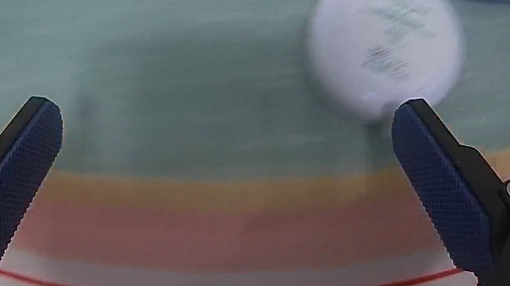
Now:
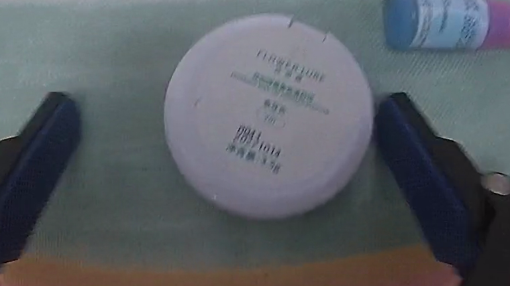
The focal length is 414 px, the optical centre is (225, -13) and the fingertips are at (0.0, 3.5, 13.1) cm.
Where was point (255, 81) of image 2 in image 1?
[377, 15]
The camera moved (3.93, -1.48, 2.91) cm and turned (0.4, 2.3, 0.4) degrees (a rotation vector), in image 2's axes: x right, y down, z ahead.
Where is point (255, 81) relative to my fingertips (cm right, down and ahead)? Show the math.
Match in image 1: (377, 15)
Lens distortion: too large to triangulate
Depth: about 10.6 cm
Right of the camera = (x - centre x) * depth / focal length = (255 - 225) * 10.6 / 414 = 0.8 cm
Down from the camera = (y - centre y) * depth / focal length = (81 - (-13)) * 10.6 / 414 = 2.4 cm
Offset = (right, down, depth) - fingertips = (0.8, 2.4, 10.6) - (0.0, 3.5, 13.1) = (0.8, -1.1, -2.5) cm
Would closing now pinch that exact spot? maybe
